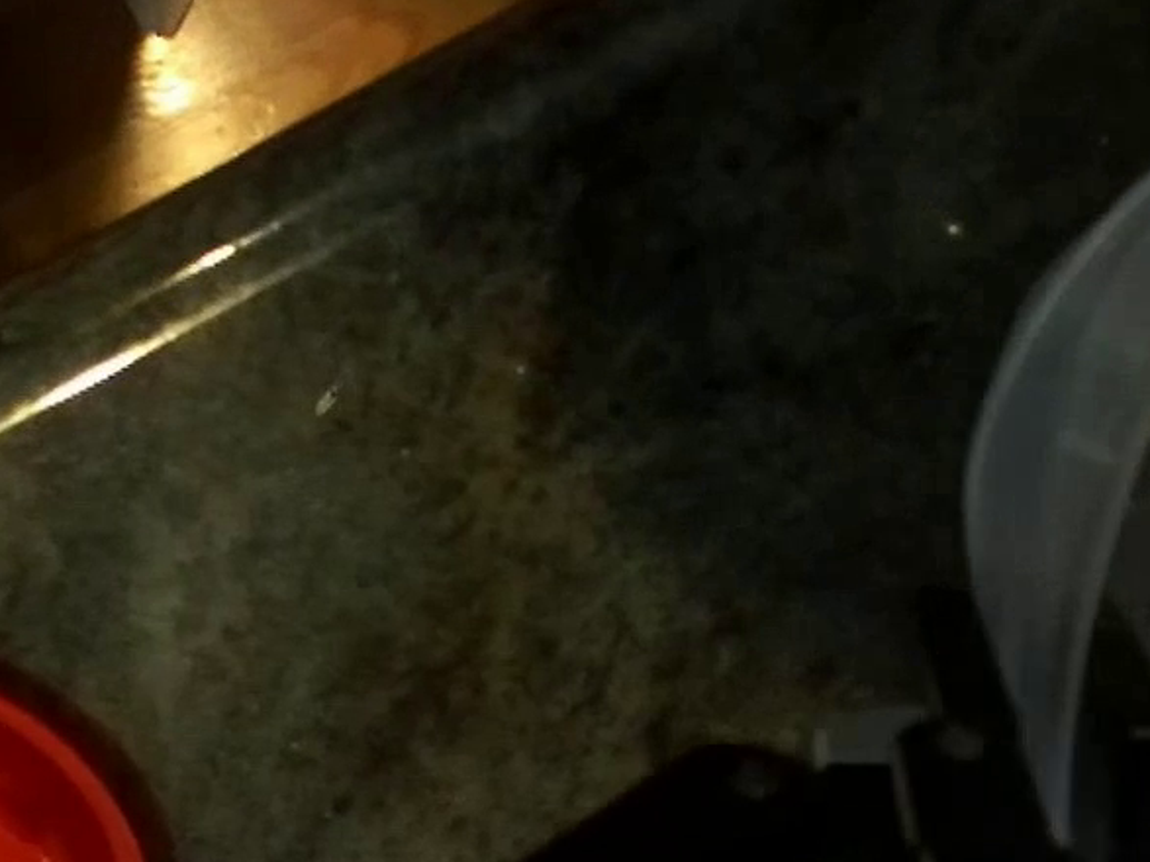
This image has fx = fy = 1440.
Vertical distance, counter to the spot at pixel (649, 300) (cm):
0.0
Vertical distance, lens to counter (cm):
22.3
